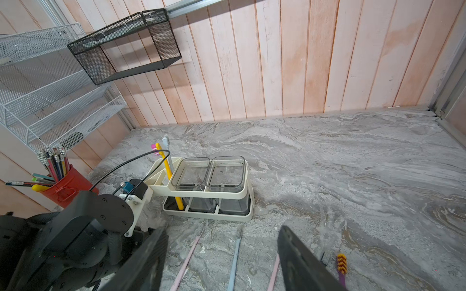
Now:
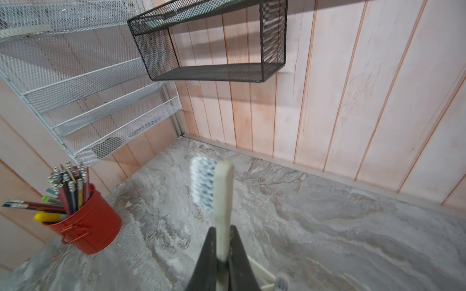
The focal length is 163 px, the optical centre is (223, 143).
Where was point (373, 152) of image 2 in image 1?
[246, 98]
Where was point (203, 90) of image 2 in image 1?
[140, 86]
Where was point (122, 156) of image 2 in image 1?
[85, 154]
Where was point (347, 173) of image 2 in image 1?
[242, 115]
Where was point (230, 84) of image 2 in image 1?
[157, 76]
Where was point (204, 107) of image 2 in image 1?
[145, 100]
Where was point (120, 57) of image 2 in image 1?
[64, 72]
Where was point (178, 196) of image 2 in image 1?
[137, 162]
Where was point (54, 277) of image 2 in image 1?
hidden
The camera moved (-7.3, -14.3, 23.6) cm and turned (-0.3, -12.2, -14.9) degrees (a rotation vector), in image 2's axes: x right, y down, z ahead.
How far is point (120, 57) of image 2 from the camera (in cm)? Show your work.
Match in image 1: (64, 72)
Lens distortion: small, but non-square pixels can throw off triangulation
Estimated depth ≈ 45.9 cm
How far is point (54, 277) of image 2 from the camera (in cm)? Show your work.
Match in image 1: hidden, so can't triangulate
Estimated depth ≈ 34.4 cm
